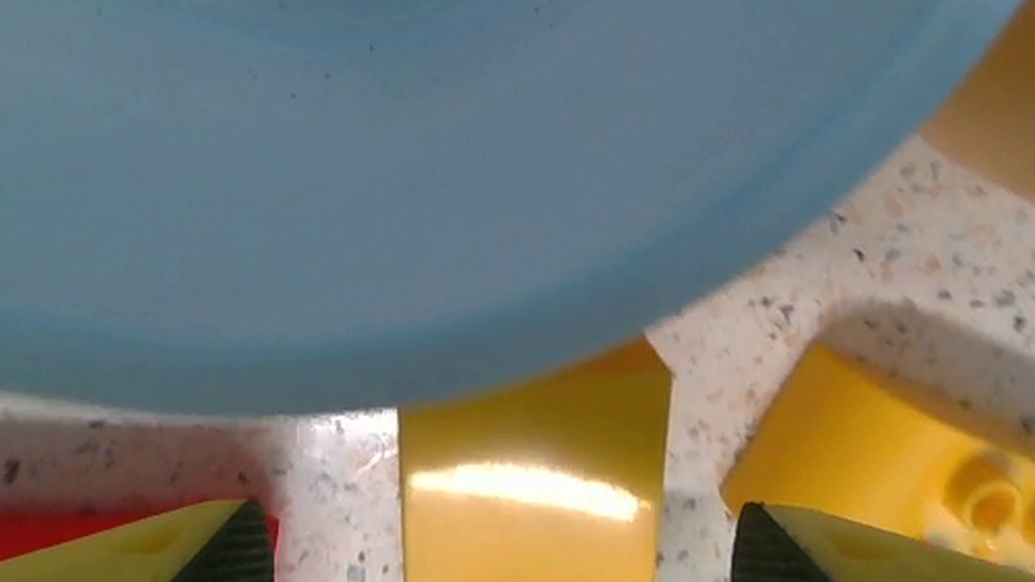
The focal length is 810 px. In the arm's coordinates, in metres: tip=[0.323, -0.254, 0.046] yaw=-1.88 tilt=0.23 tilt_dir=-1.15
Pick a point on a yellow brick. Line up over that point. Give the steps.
Yellow brick: at (533, 518)
Spot straight below the gripper: (498, 533)
Offset right in the picture ≈ 0.005 m
Offset up in the picture ≈ 0.002 m
Picture right, in the arm's axes = (cos(yaw), sin(yaw)) = (cos(-1.88), sin(-1.88)) = (-0.304, -0.953)
Picture up, in the arm's axes = (-sin(yaw), cos(yaw)) = (0.953, -0.304)
Move = offset right * picture right + offset up * picture up = 0.005 * (-0.304, -0.953) + 0.002 * (0.953, -0.304) = (0.000, -0.005) m
New position = tip + move = (0.323, -0.254) + (0.000, -0.005) = (0.323, -0.259) m
Length of the move = sqrt(0.000^2 + (-0.005)^2) = 0.005 m
Lined up to begin with (within 0.02 m)? 0.005 < 0.02, so yes
